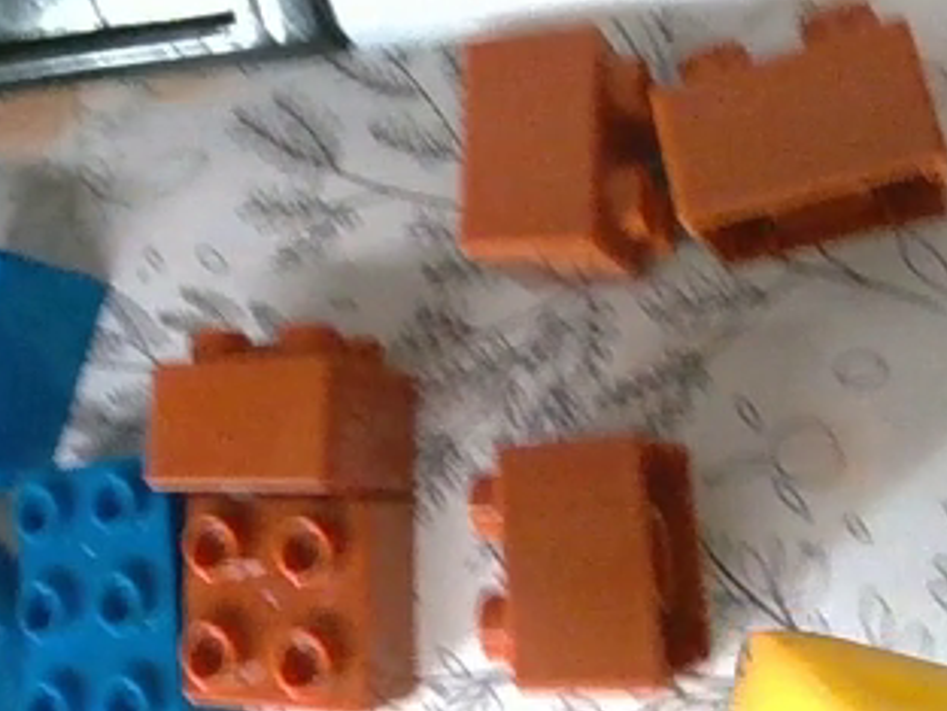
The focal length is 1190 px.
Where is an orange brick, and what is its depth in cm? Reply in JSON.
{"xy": [292, 581], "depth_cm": 17.9}
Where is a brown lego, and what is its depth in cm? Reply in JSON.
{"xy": [590, 521], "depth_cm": 14.8}
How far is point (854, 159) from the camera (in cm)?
14.1
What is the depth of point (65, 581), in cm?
19.9
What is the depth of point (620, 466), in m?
0.148
